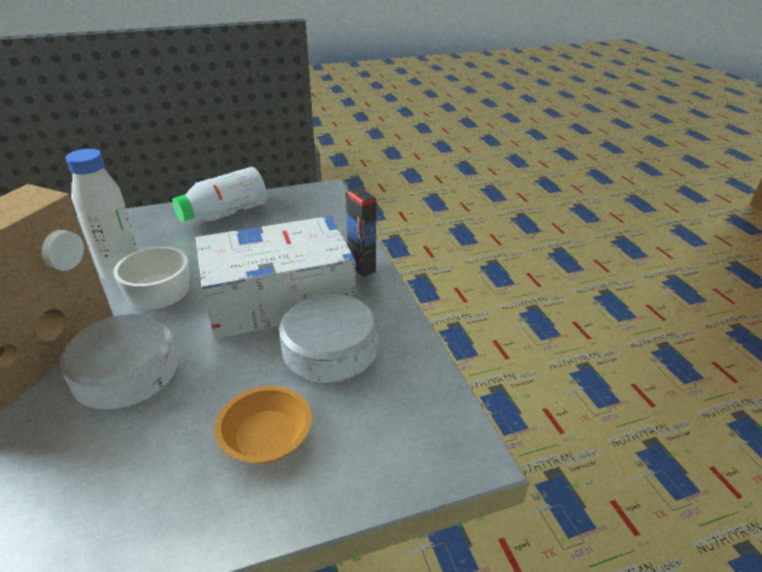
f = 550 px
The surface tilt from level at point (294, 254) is 0°.
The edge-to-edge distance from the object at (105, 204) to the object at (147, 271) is 1.0 cm.
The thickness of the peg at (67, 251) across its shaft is 3.2 cm.
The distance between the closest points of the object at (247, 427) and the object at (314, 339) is 2.4 cm.
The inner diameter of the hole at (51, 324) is 2.8 cm.
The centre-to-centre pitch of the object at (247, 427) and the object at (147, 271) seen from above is 23.1 cm.
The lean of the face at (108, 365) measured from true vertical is 90°.
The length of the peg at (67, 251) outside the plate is 0.8 cm.
